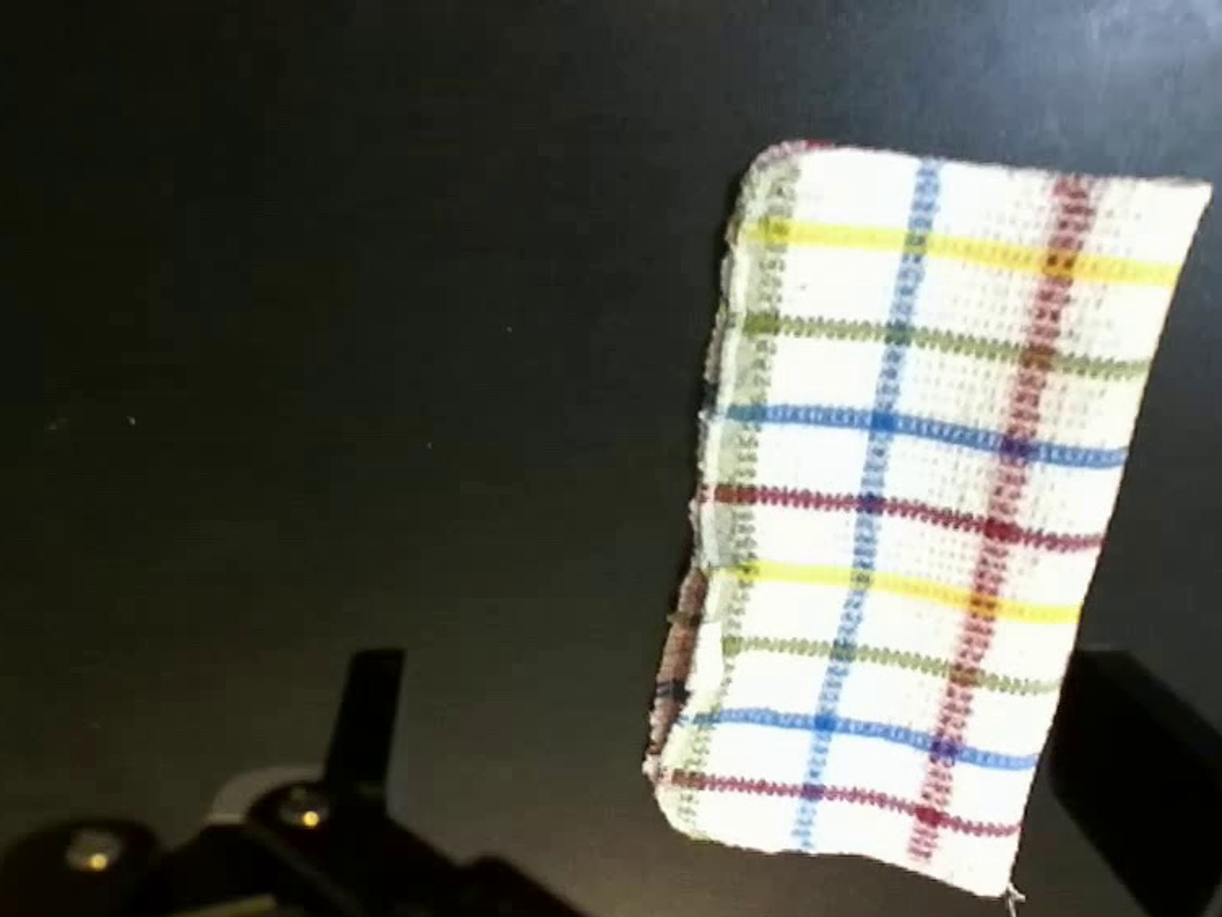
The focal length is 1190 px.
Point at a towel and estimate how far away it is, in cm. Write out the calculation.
Location: (948, 290)
Opposite edges: (841, 853), (978, 164)
Size in pixels = √((978 - 841)² + (853 - 164)²) = 702 px
Physical size ≈ 24.6 cm
Depth = focal length × physical size / size in pixels = 1190 × 24.6 / 702 = 41.7 cm
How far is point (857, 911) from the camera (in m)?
0.463
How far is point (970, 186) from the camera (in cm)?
37.0
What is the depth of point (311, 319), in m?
0.402
